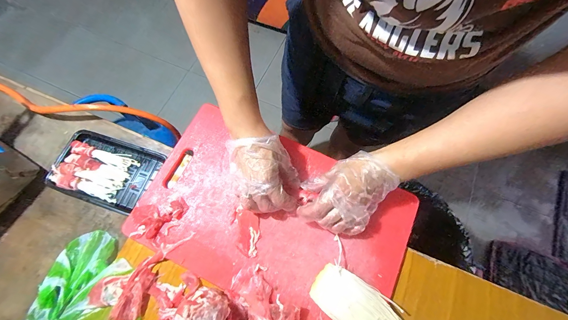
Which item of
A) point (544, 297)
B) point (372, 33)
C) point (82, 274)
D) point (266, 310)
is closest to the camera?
point (372, 33)

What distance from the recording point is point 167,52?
4.579ft

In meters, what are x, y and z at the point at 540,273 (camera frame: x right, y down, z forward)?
(1.072, 0.474, 1.066)

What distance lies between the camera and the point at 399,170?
36.3cm

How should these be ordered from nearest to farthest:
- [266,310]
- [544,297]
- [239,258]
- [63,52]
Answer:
[266,310], [239,258], [544,297], [63,52]

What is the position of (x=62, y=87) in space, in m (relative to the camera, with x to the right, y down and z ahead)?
(-1.040, -0.338, 1.196)

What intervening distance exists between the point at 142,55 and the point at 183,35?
0.254 m

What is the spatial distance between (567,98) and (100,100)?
90.3 cm

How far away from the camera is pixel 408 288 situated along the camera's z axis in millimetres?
408

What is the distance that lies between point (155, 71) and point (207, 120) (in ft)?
3.566

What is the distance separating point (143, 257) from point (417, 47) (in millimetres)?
494

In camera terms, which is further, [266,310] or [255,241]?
[255,241]

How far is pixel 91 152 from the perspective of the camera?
21.06 inches

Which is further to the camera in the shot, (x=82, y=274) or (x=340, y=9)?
(x=82, y=274)

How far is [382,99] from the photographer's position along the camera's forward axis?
0.454 meters

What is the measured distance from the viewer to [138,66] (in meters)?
1.395

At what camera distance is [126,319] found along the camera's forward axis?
383 millimetres

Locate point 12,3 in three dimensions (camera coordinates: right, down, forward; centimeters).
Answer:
(-149.6, -86.1, 140.7)

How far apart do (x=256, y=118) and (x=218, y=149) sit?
13.2cm

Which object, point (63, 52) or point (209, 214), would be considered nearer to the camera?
point (209, 214)

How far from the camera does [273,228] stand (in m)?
0.429

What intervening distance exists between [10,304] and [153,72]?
1.171 metres

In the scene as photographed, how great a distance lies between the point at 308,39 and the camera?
465mm
